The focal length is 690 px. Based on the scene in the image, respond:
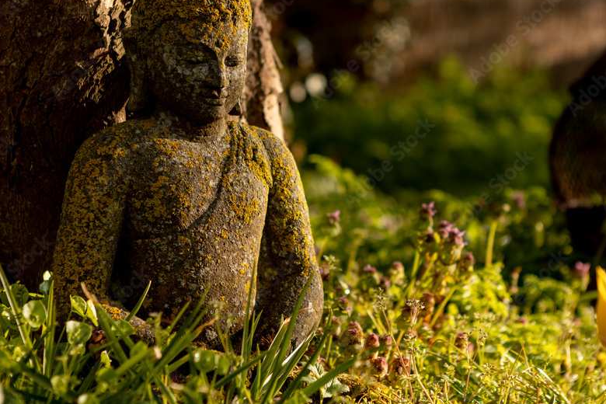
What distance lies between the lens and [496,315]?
2756mm

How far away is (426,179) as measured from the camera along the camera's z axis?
764cm

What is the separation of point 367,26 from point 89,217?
7114 mm

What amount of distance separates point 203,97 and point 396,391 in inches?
41.9

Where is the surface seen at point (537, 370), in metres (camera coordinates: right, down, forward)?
(0.77, 0.55, 2.29)

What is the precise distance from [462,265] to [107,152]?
4.62 ft

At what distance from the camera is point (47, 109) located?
2.28 meters

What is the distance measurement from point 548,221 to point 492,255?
26.1 inches

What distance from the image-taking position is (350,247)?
3504 mm

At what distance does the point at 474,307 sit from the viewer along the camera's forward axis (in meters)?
2.82

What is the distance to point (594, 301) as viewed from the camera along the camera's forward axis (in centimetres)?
396

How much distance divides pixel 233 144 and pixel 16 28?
0.83 meters

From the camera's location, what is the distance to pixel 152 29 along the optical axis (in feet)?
6.56

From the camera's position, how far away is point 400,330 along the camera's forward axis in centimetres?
247

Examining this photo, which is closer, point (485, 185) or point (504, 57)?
point (485, 185)

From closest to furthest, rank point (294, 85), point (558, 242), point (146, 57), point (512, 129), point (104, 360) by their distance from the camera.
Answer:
point (104, 360) < point (146, 57) < point (558, 242) < point (294, 85) < point (512, 129)

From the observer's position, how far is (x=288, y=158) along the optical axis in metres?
2.26

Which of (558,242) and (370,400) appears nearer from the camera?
(370,400)

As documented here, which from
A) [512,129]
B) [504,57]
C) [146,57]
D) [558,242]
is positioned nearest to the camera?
[146,57]

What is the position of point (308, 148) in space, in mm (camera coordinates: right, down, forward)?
(59, -624, 8090)

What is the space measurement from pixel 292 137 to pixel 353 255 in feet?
14.3

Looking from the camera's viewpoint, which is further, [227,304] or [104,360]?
[227,304]

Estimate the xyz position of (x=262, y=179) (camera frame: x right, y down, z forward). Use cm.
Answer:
(-12, -7, 215)
